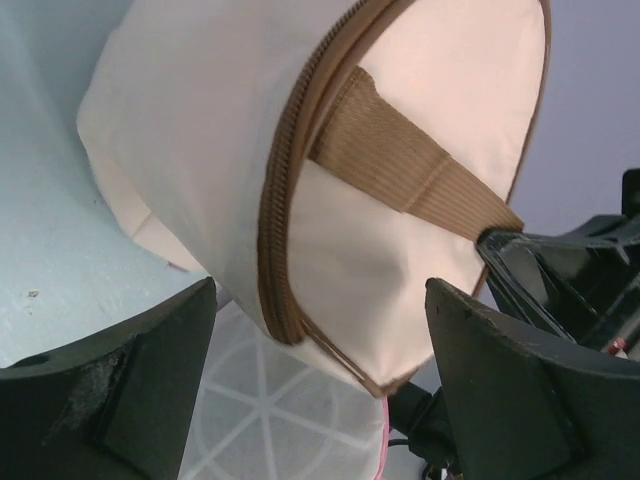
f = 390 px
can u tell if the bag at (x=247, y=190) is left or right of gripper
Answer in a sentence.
To bring the tool in line with the bag at (x=247, y=190), nudge it left.

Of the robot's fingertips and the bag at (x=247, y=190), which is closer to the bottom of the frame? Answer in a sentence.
The robot's fingertips are closer to the bottom edge than the bag at (x=247, y=190).

